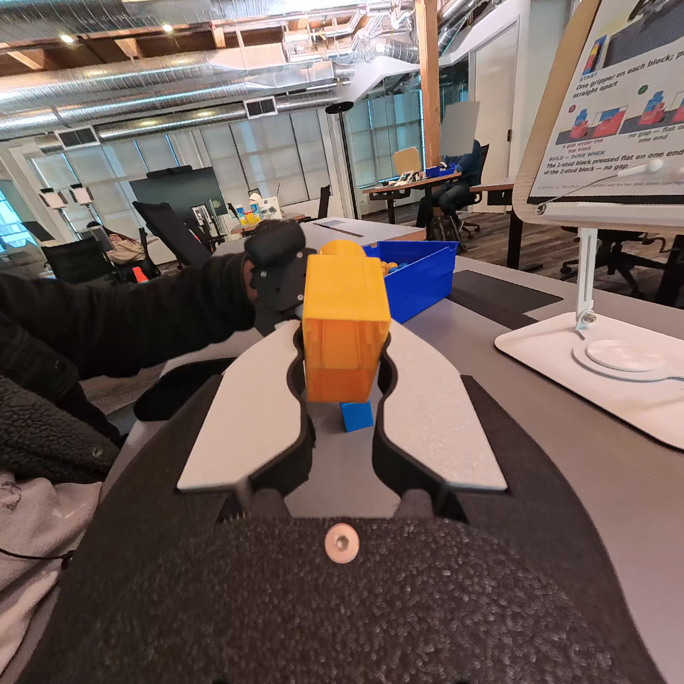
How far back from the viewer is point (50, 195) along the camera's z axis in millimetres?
4274

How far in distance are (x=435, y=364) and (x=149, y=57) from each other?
593.3 centimetres

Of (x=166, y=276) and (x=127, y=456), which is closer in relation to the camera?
(x=127, y=456)

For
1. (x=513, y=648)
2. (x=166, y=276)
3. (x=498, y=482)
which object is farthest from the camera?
(x=166, y=276)

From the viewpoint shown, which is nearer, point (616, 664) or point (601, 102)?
point (616, 664)

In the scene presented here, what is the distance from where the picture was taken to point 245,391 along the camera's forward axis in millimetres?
87

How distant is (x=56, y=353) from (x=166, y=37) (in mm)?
5522

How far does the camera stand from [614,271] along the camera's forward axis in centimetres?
198.7

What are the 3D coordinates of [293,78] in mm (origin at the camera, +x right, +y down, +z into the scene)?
(-836, -4561, 4968)

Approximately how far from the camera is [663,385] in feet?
0.921

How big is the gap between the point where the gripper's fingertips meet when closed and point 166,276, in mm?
353

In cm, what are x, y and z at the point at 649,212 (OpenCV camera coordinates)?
(25.0, -10.6, 23.4)

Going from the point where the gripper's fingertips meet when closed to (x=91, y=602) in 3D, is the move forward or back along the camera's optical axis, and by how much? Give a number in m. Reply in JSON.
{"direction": "back", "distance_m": 0.098}

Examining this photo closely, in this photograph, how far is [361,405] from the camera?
300 millimetres

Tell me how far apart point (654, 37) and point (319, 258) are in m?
0.379

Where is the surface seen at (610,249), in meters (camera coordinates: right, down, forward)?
(1.740, -0.598, 1.862)

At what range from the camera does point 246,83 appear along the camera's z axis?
4.732 meters

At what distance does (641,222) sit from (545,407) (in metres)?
0.181

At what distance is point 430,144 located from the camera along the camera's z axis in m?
4.016

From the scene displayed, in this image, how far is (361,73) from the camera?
498.1 cm

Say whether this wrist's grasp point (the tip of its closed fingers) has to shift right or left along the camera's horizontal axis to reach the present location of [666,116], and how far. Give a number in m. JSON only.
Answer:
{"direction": "right", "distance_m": 0.268}

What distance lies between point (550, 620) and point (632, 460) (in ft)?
0.923

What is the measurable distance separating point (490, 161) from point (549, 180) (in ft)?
18.486

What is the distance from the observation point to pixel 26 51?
3.321 metres

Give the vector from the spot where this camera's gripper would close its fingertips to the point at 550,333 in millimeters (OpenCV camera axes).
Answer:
(288, -3, 251)

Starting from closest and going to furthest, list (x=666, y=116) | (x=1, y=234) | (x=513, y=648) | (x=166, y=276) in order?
(x=513, y=648) < (x=666, y=116) < (x=166, y=276) < (x=1, y=234)
